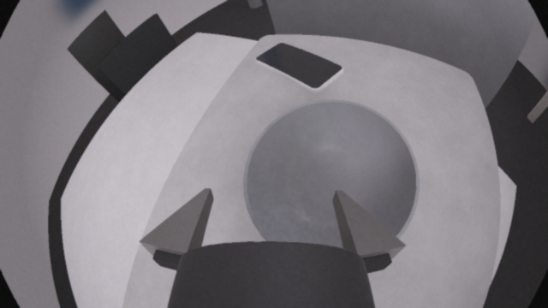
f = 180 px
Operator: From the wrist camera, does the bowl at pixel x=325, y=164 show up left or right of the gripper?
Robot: Aligning the TCP with the bowl at pixel x=325, y=164 requires a shift to the right.
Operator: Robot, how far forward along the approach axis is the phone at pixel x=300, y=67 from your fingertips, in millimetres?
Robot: The along-axis distance from the fingertips to the phone at pixel x=300, y=67 works out to 207 millimetres.
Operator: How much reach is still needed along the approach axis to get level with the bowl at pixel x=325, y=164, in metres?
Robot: Measured along the approach axis, the fingertips are short of the bowl at pixel x=325, y=164 by 0.070 metres.
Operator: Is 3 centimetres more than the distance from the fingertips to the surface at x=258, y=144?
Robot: no
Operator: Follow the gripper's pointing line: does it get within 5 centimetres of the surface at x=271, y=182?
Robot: yes
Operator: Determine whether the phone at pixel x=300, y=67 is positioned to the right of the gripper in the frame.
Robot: yes
